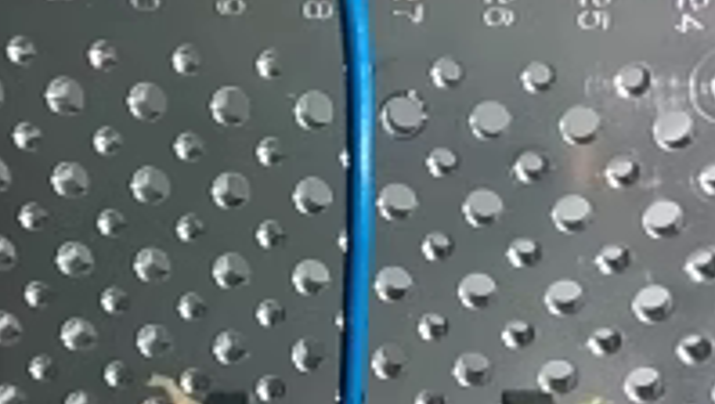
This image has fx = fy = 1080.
Q: Tell me how far into the scene the spot at (265, 326) sits, measured from the camera. Give it in mm. Format: JSON
A: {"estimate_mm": 265}
Q: distance camera the spot at (539, 110)
Give it in mm. Format: JSON
A: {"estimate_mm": 243}
Q: How far is the spot at (124, 319) beyond the spot at (637, 12) as seen from the camera, in mm? Format: JSON
A: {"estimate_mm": 35}
Q: What's the range from the camera to the spot at (435, 348), in mm? Format: JSON
A: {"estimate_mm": 259}
Q: Checking: how far is the spot at (500, 48) from my camera right now, in mm? Format: JSON
A: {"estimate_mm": 241}
